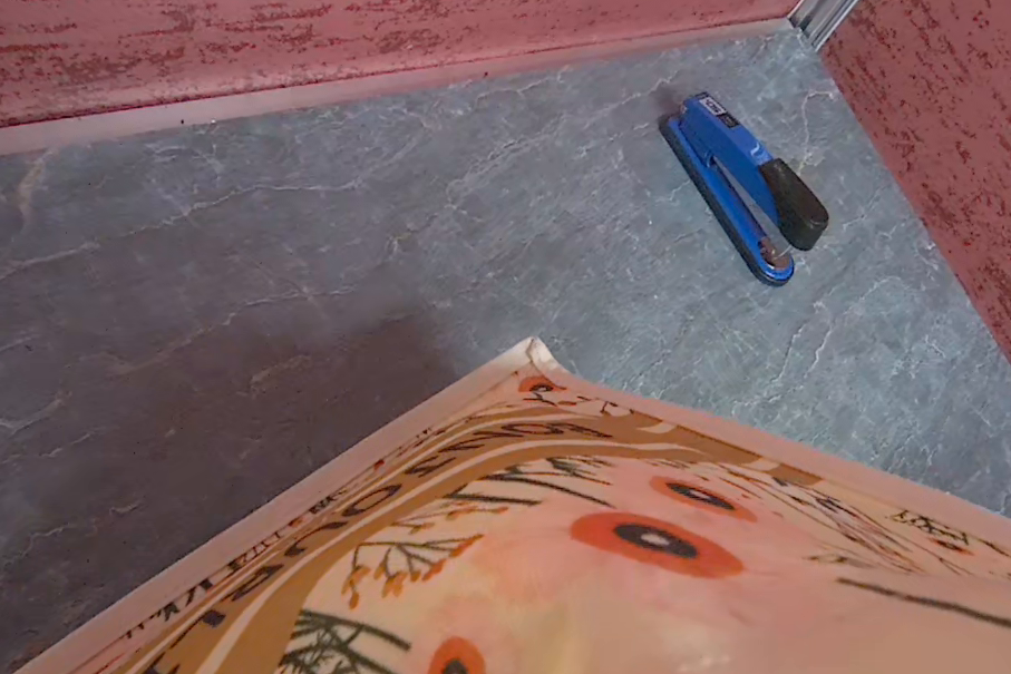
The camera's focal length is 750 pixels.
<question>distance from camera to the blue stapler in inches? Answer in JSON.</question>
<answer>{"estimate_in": 22.6}</answer>
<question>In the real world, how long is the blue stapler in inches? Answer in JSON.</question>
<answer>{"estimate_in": 5.5}</answer>
